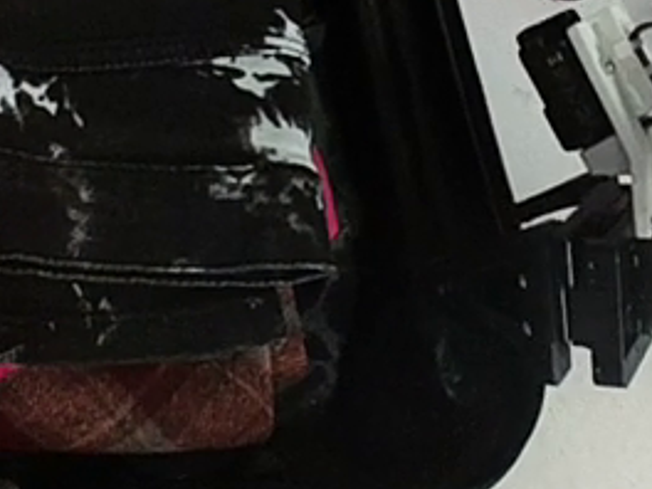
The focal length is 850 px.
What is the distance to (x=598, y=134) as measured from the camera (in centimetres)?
32.4

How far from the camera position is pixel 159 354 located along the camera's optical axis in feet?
0.958

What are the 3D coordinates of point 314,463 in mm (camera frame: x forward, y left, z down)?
(346, 6, 91)

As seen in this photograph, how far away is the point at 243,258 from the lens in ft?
0.997

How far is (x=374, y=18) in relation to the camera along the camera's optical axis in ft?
1.401

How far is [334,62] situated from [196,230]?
0.170m

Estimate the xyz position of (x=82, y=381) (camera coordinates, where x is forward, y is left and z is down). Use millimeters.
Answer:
(318, 94, 55)

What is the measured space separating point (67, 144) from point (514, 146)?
1.102 ft

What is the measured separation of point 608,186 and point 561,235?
0.044 m

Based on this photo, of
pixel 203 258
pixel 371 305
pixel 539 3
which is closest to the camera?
pixel 203 258

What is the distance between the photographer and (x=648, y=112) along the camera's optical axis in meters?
0.321

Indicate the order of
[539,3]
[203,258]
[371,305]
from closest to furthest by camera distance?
[203,258], [371,305], [539,3]

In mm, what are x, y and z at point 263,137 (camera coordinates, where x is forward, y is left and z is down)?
(320, 24, -41)

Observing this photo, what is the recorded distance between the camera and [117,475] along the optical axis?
0.326 metres

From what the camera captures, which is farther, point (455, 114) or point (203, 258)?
point (455, 114)

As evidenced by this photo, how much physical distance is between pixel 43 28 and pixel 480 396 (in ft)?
0.769

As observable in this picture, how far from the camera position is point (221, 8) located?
0.341m

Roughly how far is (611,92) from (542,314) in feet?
0.320

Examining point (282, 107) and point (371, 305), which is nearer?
point (282, 107)

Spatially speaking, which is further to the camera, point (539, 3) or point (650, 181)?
point (539, 3)

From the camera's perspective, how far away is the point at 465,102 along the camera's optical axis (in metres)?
0.393

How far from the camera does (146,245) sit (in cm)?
29.6

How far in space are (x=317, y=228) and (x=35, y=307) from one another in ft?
0.348
